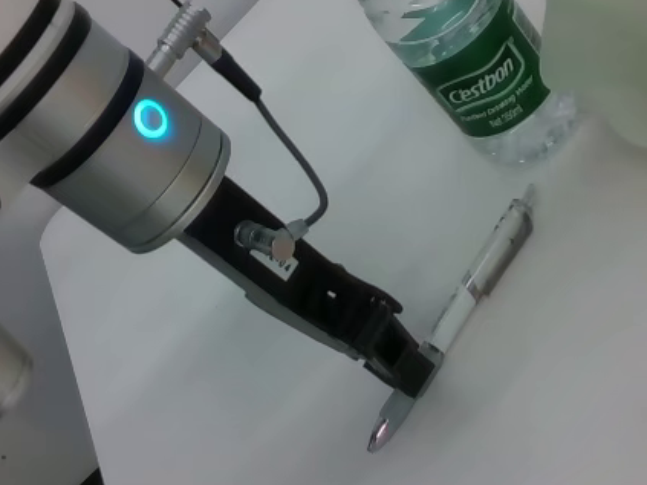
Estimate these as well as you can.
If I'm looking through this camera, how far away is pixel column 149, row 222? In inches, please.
Approx. 12.6 inches.
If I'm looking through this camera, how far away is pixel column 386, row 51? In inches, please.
Approx. 24.9 inches.
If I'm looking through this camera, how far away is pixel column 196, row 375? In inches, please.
Approx. 21.7 inches.
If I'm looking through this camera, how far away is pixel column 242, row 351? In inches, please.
Approx. 21.1 inches.
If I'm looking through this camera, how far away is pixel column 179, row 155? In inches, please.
Approx. 12.4 inches.
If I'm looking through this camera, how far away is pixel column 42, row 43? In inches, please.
Approx. 11.2 inches.
